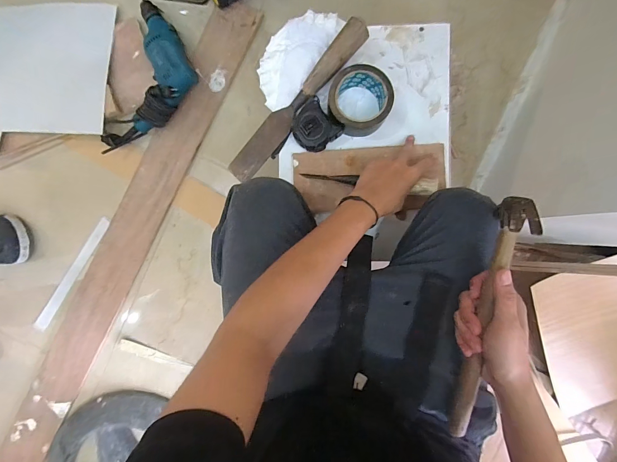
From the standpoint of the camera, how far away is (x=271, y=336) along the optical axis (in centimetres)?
28.1

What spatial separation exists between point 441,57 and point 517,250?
0.50 m

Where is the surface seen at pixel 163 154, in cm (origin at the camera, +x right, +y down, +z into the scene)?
(-34.4, -18.1, 74.7)

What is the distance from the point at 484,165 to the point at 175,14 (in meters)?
0.79

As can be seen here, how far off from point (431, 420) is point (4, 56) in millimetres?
1288

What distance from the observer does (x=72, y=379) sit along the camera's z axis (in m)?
0.76

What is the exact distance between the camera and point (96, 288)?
29.89 inches

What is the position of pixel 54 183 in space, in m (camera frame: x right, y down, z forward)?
(-0.663, -0.123, 0.822)

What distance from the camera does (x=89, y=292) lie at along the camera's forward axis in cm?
76.0

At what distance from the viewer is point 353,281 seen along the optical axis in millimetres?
387

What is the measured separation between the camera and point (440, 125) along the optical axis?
0.52 m

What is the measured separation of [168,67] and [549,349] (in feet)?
3.22

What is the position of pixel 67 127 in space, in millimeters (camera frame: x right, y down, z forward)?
(-737, -316, 962)

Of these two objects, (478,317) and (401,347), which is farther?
(401,347)

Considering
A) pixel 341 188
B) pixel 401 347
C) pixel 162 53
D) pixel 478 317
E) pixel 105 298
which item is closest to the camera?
pixel 478 317

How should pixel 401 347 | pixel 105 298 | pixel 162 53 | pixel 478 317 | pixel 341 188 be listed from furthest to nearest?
pixel 105 298 > pixel 162 53 > pixel 341 188 > pixel 401 347 > pixel 478 317

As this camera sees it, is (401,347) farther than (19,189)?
No

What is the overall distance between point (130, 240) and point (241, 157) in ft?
1.30

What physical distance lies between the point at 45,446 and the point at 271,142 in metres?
0.92

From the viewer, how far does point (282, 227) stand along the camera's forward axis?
0.39 metres

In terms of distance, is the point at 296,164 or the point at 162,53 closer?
the point at 296,164

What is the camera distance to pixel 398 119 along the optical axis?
53.0 cm

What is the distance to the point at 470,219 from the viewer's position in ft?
1.23
